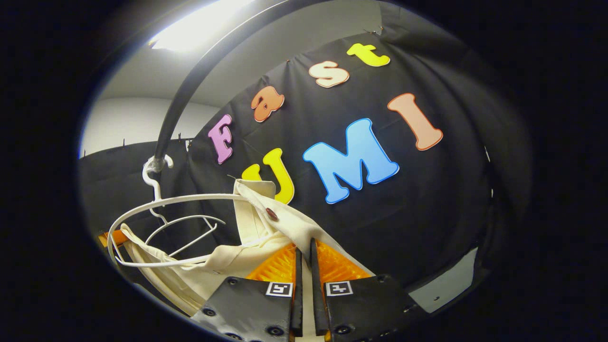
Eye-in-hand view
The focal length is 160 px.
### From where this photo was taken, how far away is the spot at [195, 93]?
around 175.0 centimeters

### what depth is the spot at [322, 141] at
around 66.4 centimeters

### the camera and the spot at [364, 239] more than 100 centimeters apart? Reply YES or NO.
NO

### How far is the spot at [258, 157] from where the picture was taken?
around 81.1 centimeters

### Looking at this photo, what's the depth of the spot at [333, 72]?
around 63.3 centimeters

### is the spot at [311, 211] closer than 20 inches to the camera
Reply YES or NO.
NO

